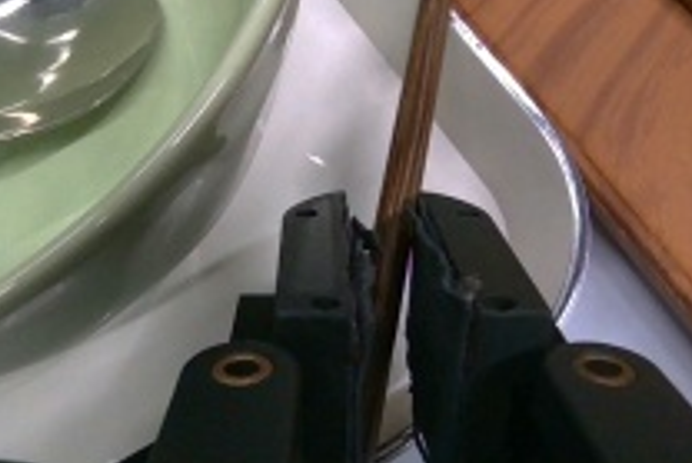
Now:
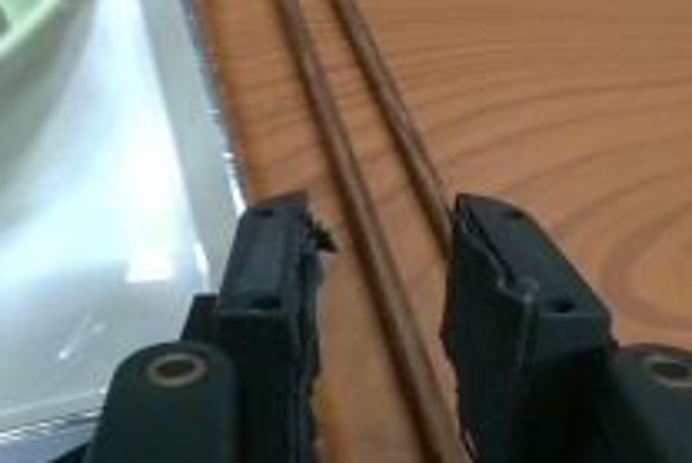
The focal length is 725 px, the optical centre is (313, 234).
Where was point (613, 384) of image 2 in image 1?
on the gripper
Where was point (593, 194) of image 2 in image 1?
out of view
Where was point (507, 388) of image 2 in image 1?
on the gripper
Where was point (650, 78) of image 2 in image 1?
out of view
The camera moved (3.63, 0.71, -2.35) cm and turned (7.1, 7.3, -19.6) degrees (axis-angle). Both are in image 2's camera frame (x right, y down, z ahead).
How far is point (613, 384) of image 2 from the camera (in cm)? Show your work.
Match in image 1: it moves with the camera, so can't triangulate
Depth ~ 7.0 cm
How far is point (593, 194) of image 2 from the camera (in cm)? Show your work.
Match in image 1: out of view, so can't triangulate
Depth ~ 18.1 cm
